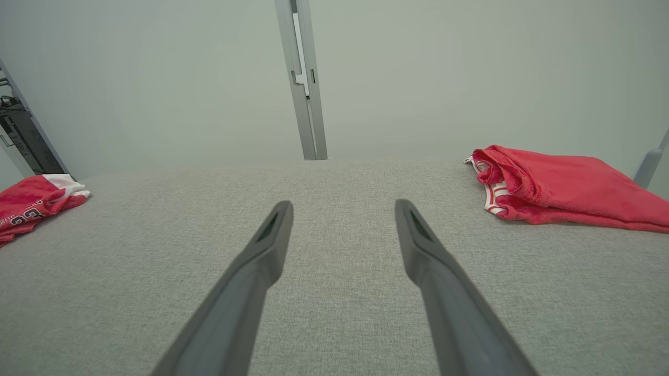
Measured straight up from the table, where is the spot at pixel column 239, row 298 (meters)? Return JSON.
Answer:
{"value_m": 0.146}
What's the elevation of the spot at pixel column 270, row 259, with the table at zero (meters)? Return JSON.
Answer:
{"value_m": 0.142}
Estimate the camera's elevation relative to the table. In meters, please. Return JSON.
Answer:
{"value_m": 0.204}
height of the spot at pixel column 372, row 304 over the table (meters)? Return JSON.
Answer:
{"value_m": 0.000}
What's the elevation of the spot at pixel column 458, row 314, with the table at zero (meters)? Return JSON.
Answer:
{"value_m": 0.139}
